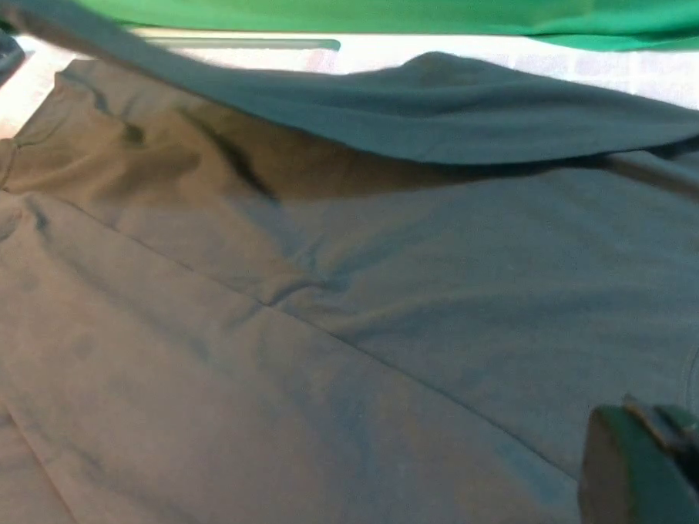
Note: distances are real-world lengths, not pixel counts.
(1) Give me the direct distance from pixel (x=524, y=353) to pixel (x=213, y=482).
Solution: approx 0.190 m
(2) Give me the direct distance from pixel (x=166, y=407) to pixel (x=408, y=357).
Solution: approx 0.148 m
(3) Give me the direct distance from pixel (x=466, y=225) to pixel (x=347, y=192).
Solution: approx 0.096 m
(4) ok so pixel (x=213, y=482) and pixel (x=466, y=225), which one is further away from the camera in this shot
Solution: Probably pixel (x=466, y=225).
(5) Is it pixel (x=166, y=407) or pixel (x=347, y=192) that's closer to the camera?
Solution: Should be pixel (x=166, y=407).
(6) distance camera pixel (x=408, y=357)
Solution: Roughly 0.415 m from the viewpoint.
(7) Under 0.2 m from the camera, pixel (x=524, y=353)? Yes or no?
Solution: no
